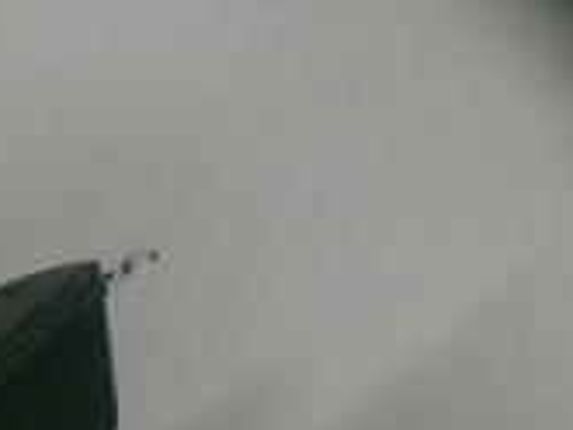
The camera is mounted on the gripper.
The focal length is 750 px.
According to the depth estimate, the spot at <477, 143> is one hundred seventy-four millimetres from the camera.
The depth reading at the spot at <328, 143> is one hundred sixty-eight millimetres.
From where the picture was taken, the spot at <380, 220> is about one hundred fifty-six millimetres away.
